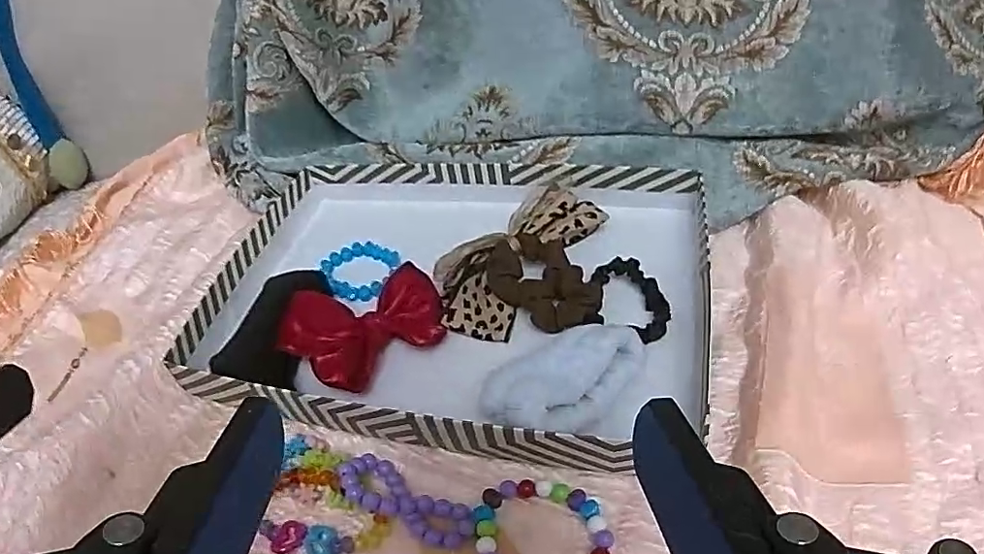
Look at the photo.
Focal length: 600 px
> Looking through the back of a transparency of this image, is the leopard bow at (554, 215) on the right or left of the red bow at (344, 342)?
Left
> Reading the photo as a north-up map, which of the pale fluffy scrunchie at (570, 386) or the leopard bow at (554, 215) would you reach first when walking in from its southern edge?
The pale fluffy scrunchie
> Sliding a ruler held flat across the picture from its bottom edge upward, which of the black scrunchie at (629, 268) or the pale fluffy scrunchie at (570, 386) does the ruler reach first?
The pale fluffy scrunchie
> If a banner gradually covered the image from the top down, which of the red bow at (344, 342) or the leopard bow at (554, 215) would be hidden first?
The leopard bow
